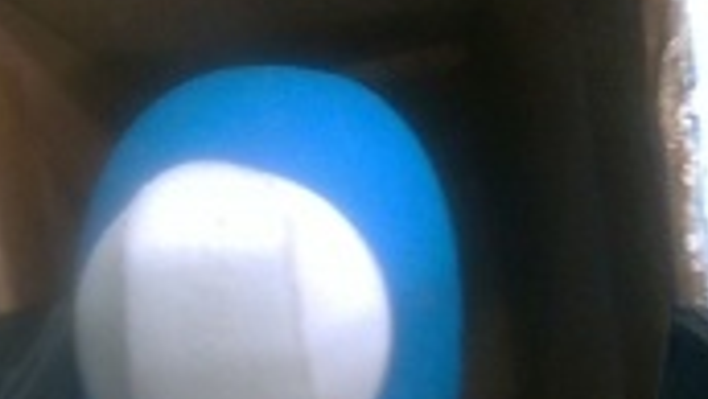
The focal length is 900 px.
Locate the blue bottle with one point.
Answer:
[273,347]

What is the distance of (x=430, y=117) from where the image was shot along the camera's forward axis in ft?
0.878

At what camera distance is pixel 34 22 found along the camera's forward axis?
154 mm

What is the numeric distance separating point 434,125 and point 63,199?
0.139m

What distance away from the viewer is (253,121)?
0.101 meters

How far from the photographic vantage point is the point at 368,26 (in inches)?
8.61

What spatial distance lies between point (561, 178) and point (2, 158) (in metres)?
0.102

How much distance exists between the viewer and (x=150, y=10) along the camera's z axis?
167 mm

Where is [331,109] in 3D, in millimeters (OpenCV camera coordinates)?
(-3, -10, 102)

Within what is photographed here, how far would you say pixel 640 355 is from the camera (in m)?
0.138

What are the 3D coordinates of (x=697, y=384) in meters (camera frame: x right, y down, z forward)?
(0.034, 0.018, 0.089)

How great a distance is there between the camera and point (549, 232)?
19.3 cm

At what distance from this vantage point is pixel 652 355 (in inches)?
4.56
